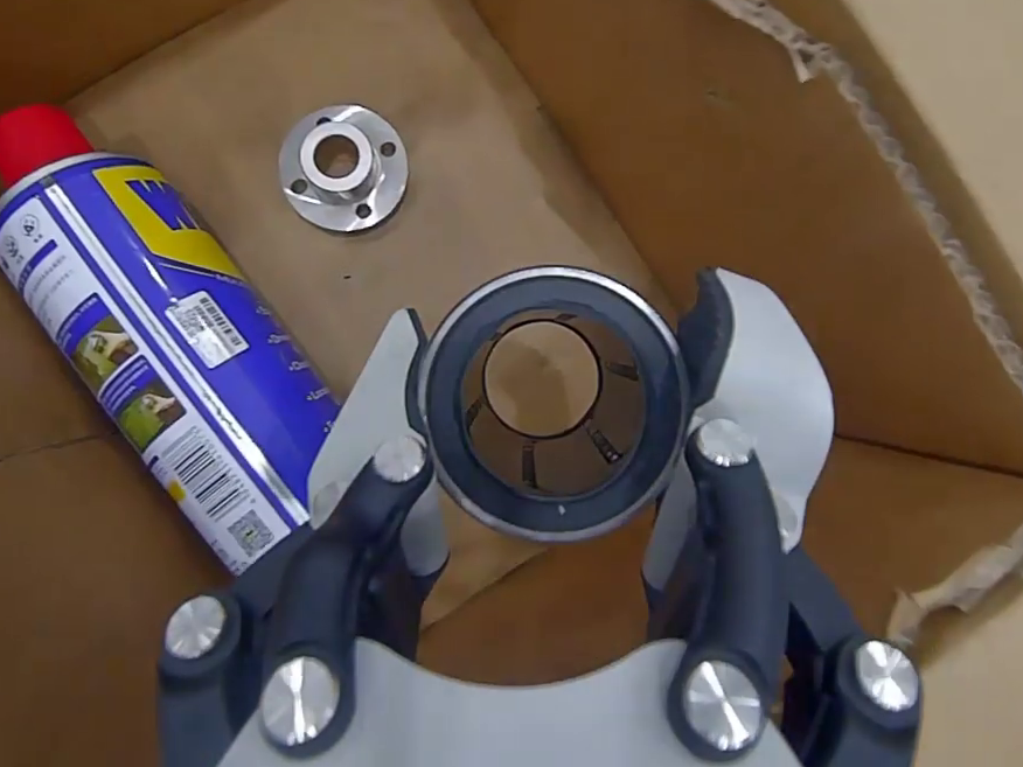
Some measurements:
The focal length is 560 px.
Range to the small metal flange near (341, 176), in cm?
Around 25.1 centimetres

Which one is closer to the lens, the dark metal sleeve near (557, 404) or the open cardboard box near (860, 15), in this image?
The open cardboard box

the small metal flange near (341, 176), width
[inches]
Around 2.2 inches

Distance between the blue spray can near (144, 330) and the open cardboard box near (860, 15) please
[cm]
Around 21.2 centimetres

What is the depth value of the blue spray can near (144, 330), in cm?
Around 17.6 centimetres

